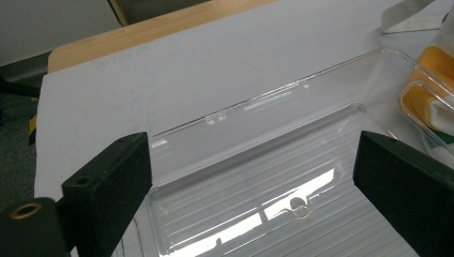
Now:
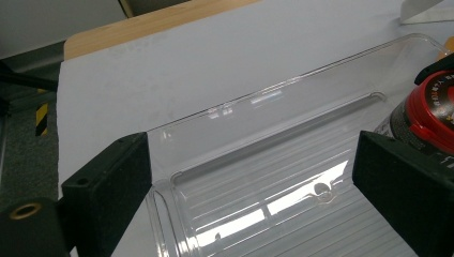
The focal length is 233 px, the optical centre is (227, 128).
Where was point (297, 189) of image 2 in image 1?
[273, 203]
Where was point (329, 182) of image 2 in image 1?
[305, 196]
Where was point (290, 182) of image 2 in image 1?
[267, 197]
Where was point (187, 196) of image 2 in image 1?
[163, 212]
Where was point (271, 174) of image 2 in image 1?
[248, 188]
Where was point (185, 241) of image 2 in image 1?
out of view
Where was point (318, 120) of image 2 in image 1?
[297, 132]
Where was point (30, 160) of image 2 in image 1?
[23, 169]
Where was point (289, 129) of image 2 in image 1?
[268, 141]
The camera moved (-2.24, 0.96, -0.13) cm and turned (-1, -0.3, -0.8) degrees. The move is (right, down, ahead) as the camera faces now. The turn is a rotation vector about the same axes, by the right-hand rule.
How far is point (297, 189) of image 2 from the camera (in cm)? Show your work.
Same point in image 1: (273, 203)
Lens distortion: small
Without the rotation = (273, 203) rotated by (1, 0.3, 0.8) degrees = (273, 199)
Disparity in x = 273 − 297 = -24 px
Pixels from centre = 273 − 227 = 46 px
Depth = (focal length × move right − pixels from centre × move ahead) ÷ disparity = (233 × (-2.24) − 46 × (-0.13)) ÷ (-24) = (-521.92 − (-5.98)) ÷ (-24) = -515.94 ÷ (-24) = 21.5 cm
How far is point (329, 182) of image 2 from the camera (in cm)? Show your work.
Same point in image 1: (305, 196)
Lens distortion: small
Without the rotation = (305, 196) rotated by (1, 0.3, 0.8) degrees = (305, 193)
Disparity in x = 305 − 329 = -24 px
Pixels from centre = 305 − 227 = 78 px
Depth = (focal length × move right − pixels from centre × move ahead) ÷ disparity = (233 × (-2.24) − 78 × (-0.13)) ÷ (-24) = (-521.92 − (-10.14)) ÷ (-24) = -511.78 ÷ (-24) = 21.3 cm
